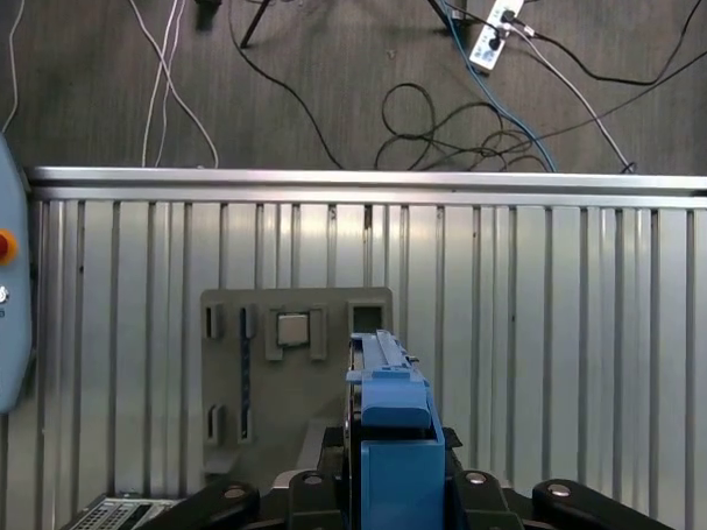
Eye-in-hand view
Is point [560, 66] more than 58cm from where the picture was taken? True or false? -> True.
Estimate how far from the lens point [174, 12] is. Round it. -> 139cm.
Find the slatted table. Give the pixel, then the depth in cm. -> [544, 337], 51cm
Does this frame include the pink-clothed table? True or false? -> False.
